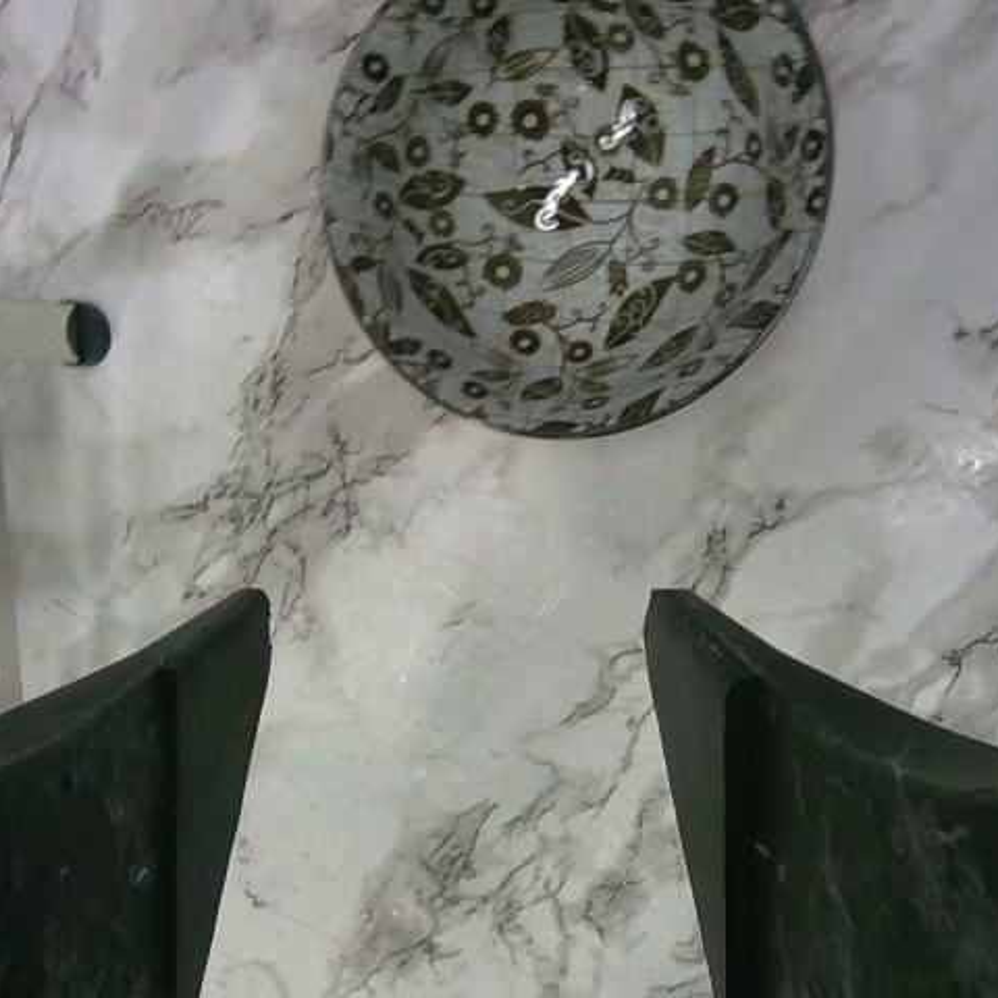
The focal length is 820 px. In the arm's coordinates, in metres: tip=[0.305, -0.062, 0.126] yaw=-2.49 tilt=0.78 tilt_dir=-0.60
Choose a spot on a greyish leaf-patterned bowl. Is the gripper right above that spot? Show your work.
Greyish leaf-patterned bowl: at (579, 188)
Going straight down, the gripper lands at: (576, 510)
Gap right in the image ≈ 0.002 m
Gap up in the image ≈ 0.093 m
Image right, in the arm's axes = (cos(yaw), sin(yaw)) = (cos(-2.49), sin(-2.49)) = (-0.795, -0.606)
Image up, in the arm's axes = (-sin(yaw), cos(yaw)) = (0.606, -0.795)
Move = gap right × image right + gap up × image up = 0.002 × (-0.795, -0.606) + 0.093 × (0.606, -0.795) = (0.055, -0.075) m
Target = tip + move = (0.305, -0.062) + (0.055, -0.075) = (0.360, -0.137) m
Length of the move = √(0.055² + (-0.075)²) = 0.093 m
Lined up (within 0.02 m)? 0.093 ≥ 0.02, so no
